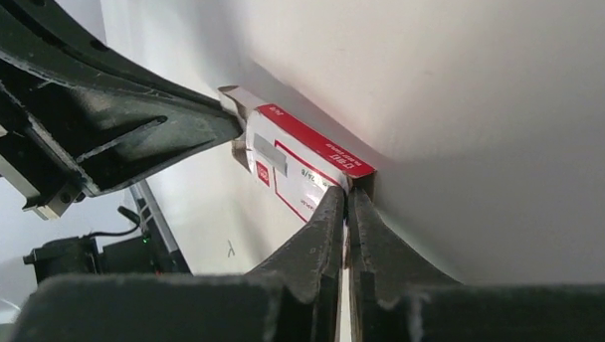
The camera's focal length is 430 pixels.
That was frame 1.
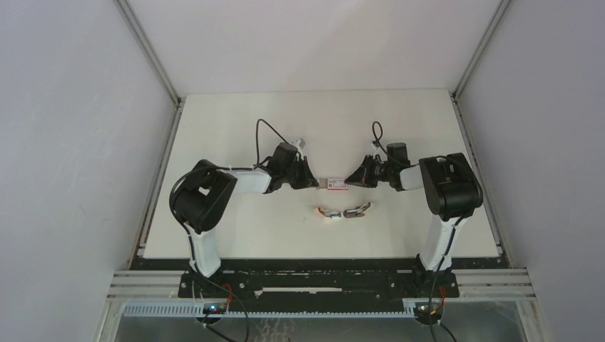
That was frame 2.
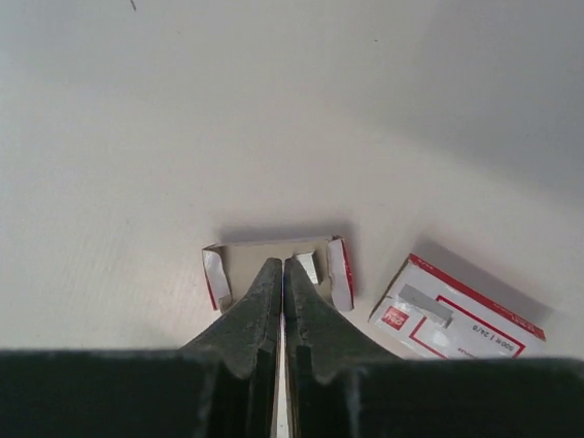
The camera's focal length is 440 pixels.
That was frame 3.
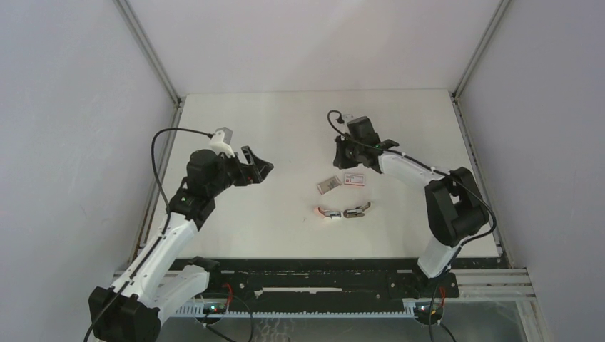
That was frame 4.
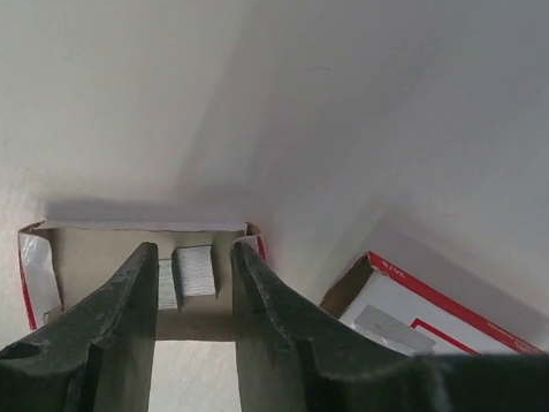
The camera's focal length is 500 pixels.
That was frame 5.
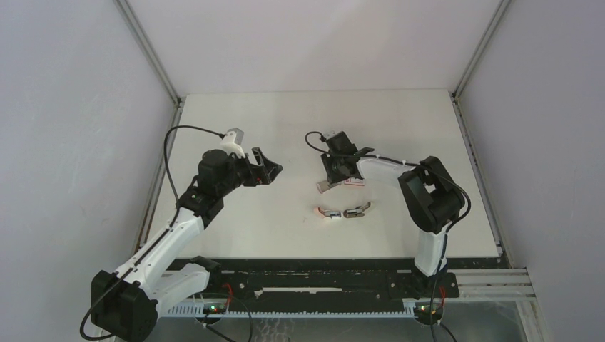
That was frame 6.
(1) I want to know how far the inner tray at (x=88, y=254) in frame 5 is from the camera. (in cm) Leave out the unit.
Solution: 15.5
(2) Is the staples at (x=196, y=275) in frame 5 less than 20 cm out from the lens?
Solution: yes
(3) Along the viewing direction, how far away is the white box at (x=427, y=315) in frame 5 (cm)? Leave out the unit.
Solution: 15.2
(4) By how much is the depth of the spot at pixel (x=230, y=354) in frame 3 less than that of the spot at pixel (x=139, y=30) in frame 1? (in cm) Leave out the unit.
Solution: 36.7
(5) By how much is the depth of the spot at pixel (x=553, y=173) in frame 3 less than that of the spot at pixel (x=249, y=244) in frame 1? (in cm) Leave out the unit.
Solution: 8.4
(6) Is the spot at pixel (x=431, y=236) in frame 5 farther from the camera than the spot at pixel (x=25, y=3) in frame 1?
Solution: no
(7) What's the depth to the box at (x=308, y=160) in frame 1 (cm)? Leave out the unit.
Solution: 15.8
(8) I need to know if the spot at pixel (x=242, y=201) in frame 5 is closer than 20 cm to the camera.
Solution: yes
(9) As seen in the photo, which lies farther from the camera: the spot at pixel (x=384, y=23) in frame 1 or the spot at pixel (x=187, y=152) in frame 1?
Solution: spot at pixel (x=187, y=152) in frame 1
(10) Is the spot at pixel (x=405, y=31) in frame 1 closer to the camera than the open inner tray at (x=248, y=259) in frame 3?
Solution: yes
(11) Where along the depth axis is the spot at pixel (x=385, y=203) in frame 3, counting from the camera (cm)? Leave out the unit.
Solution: 21.7
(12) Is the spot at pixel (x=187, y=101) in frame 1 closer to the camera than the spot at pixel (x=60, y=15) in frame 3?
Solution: yes
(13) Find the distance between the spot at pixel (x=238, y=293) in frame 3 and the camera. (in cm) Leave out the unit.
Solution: 24.5
